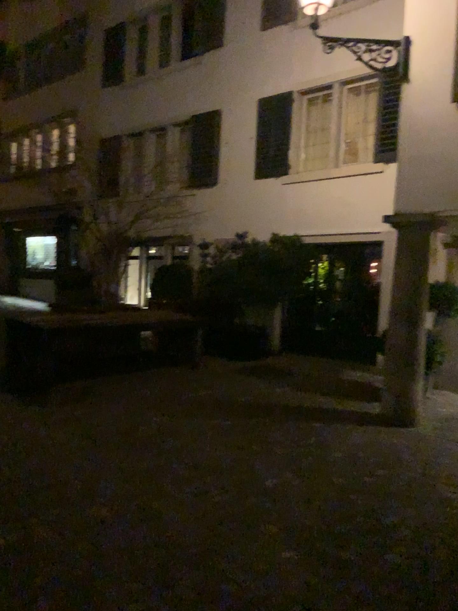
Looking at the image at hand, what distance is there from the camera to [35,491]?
3.21m

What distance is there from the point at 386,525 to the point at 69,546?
189 centimetres

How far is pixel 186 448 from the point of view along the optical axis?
4.24 metres

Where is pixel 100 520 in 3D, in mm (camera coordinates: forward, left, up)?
(2930, 744, -1288)

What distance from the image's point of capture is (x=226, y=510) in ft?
10.6

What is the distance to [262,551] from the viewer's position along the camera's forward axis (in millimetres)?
2779

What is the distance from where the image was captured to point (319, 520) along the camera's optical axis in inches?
125

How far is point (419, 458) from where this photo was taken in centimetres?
437

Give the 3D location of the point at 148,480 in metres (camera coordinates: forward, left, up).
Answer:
(3.58, 0.57, -1.28)

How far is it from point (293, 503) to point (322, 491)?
31 centimetres

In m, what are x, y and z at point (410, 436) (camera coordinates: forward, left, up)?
(4.98, -1.80, -1.36)

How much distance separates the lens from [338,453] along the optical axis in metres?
4.36

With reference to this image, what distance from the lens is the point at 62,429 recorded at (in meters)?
4.42

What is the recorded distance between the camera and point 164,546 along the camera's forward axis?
2.72 m
